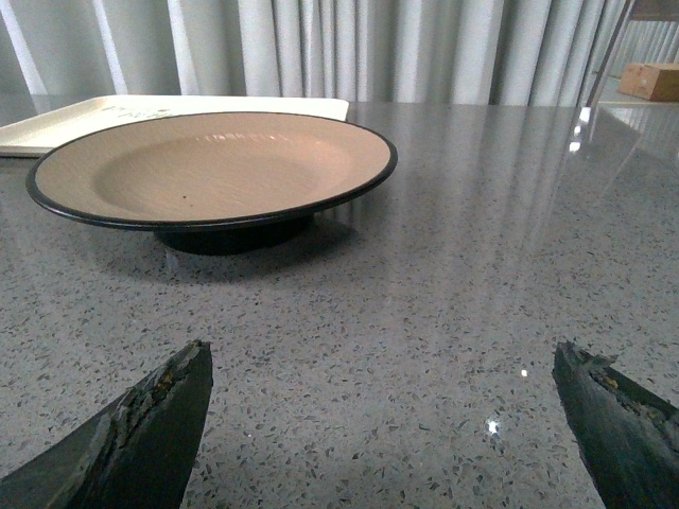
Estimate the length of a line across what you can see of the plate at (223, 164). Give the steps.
Actual size: about 18.7 cm
Opposite edges: (27, 183), (379, 183)
Size in the image = 379 - 27 = 352 px
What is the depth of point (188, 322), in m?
0.20
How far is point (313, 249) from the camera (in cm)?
26.6
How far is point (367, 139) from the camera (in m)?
0.31
